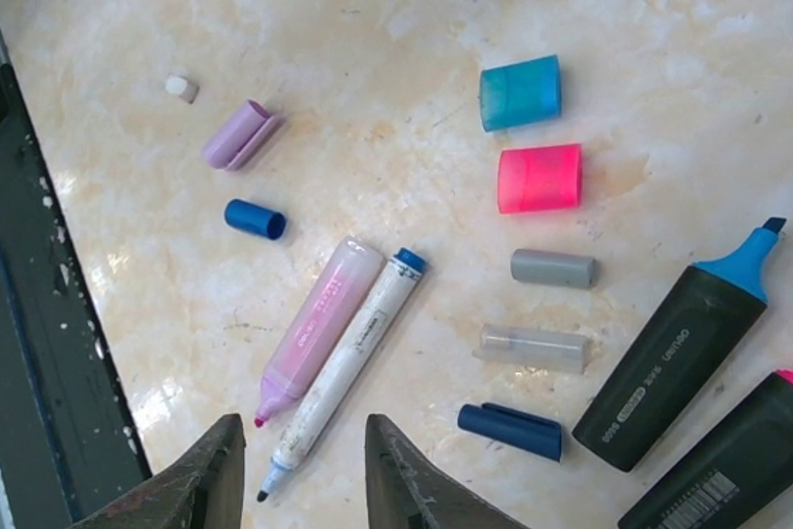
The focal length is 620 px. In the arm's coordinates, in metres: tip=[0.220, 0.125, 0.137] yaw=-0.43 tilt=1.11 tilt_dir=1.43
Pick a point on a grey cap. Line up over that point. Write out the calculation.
Grey cap: at (536, 266)
Spot straight below the gripper: (461, 439)
Offset right in the picture ≈ 0.036 m
Offset up in the picture ≈ 0.067 m
Picture right, in the arm's axes = (cos(yaw), sin(yaw)) = (cos(-0.43), sin(-0.43)) = (0.909, -0.417)
Picture up, in the arm's axes = (-sin(yaw), cos(yaw)) = (0.417, 0.909)
Move = offset right × picture right + offset up × picture up = 0.036 × (0.909, -0.417) + 0.067 × (0.417, 0.909) = (0.061, 0.046) m
Target = tip + move = (0.220, 0.125) + (0.061, 0.046) = (0.281, 0.171) m
Distance to move = √(0.061² + 0.046²) = 0.076 m
Lined up before moving (within 0.02 m)? 0.076 ≥ 0.02, so no
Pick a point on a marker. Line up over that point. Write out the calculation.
Marker: at (398, 278)
Spot straight below the gripper: (461, 439)
Offset right in the picture ≈ -0.021 m
Offset up in the picture ≈ 0.070 m
Picture right, in the arm's axes = (cos(yaw), sin(yaw)) = (cos(-0.43), sin(-0.43)) = (0.909, -0.417)
Picture up, in the arm's axes = (-sin(yaw), cos(yaw)) = (0.417, 0.909)
Move = offset right × picture right + offset up × picture up = -0.021 × (0.909, -0.417) + 0.070 × (0.417, 0.909) = (0.010, 0.072) m
Target = tip + move = (0.220, 0.125) + (0.010, 0.072) = (0.230, 0.197) m
Distance to move = √(0.010² + 0.072²) = 0.073 m
Lined up before moving (within 0.02 m)? 0.073 ≥ 0.02, so no
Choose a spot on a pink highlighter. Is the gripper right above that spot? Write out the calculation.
Pink highlighter: at (357, 262)
Spot straight below the gripper: (461, 439)
Offset right in the picture ≈ -0.042 m
Offset up in the picture ≈ 0.080 m
Picture right, in the arm's axes = (cos(yaw), sin(yaw)) = (cos(-0.43), sin(-0.43)) = (0.909, -0.417)
Picture up, in the arm's axes = (-sin(yaw), cos(yaw)) = (0.417, 0.909)
Move = offset right × picture right + offset up × picture up = -0.042 × (0.909, -0.417) + 0.080 × (0.417, 0.909) = (-0.005, 0.090) m
Target = tip + move = (0.220, 0.125) + (-0.005, 0.090) = (0.215, 0.215) m
Distance to move = √((-0.005)² + 0.090²) = 0.090 m
Lined up (within 0.02 m)? 0.090 ≥ 0.02, so no
